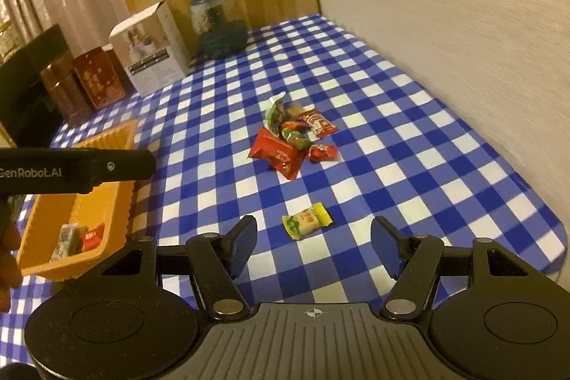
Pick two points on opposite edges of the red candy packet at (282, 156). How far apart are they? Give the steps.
True size ≈ 6.4 cm
Edge pixels: (254, 141), (300, 166)
Size in pixels = √((300 − 254)² + (166 − 141)²) = 52 px
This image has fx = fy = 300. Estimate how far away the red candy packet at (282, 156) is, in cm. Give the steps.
Depth = focal length × true size ÷ size in pixels = 300 × 6.4 ÷ 52 = 36.9 cm
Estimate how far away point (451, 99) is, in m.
0.384
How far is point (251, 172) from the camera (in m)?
0.372
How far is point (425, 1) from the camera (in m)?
0.347
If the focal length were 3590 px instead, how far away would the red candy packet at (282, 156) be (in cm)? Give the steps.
Depth = focal length × true size ÷ size in pixels = 3590 × 6.4 ÷ 52 = 441.8 cm
